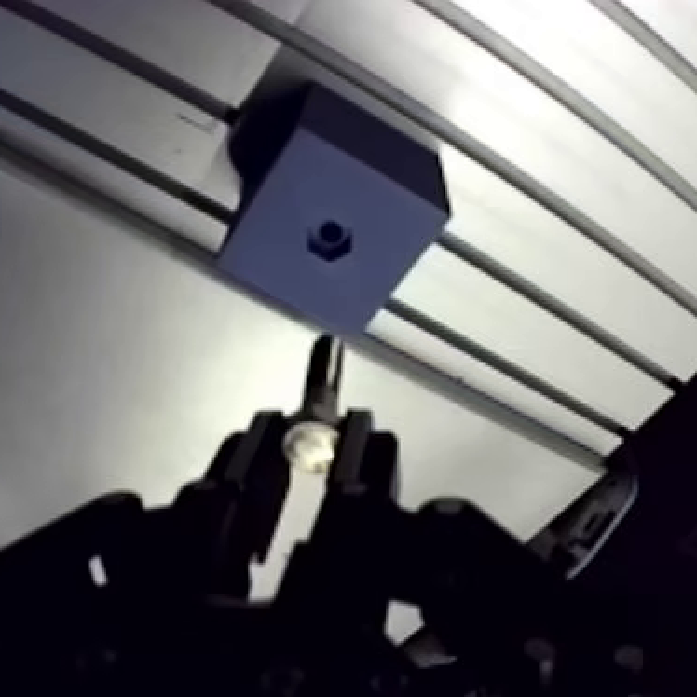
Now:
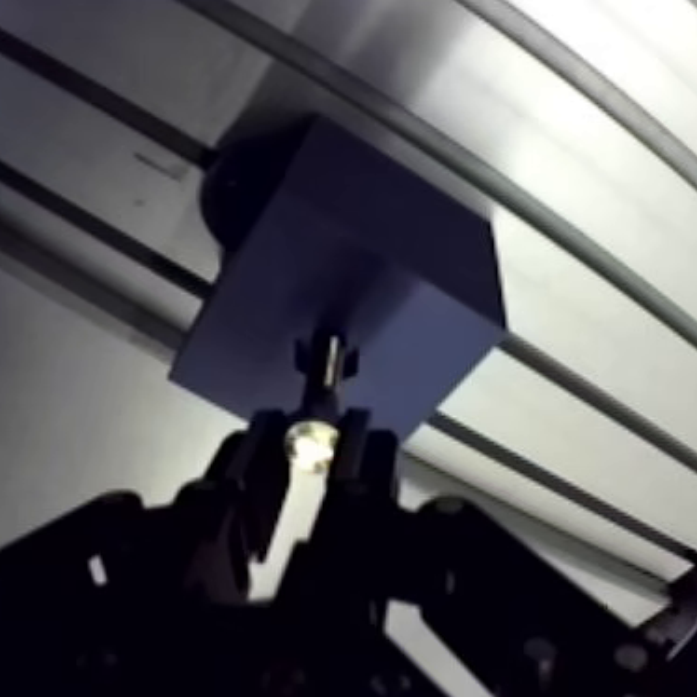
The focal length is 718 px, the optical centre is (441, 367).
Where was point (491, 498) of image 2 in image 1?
[448, 378]
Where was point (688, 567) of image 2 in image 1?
[619, 442]
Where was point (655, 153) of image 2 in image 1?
[555, 100]
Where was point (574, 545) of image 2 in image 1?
[520, 419]
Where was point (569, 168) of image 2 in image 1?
[493, 113]
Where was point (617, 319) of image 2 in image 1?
[537, 225]
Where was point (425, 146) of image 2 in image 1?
[390, 102]
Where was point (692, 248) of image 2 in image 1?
[589, 168]
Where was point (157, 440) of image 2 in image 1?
[186, 341]
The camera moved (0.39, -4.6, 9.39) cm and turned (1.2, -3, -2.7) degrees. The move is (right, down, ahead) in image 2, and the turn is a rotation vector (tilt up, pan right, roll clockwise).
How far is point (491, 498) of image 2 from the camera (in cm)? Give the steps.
Same point in image 1: (448, 378)
Lens distortion: small
Without the rotation = (448, 378) rotated by (-1.2, 3, 2.7) degrees = (485, 394)
Shift in y = 394 - 498 = -104 px
Pixels from centre = 394 - 367 = 27 px
Depth = (focal length * move down - pixels from centre * move ahead) / shift = (718 * (-4.6) - 27 * 9.39) / (-104) = (-3302.8 - 253.53) / (-104) = -3556.33 / (-104) = 34.2 cm
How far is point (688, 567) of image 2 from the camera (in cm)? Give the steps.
Same point in image 1: (619, 442)
Lens distortion: too large to triangulate
Depth by eye ≈ 37.7 cm
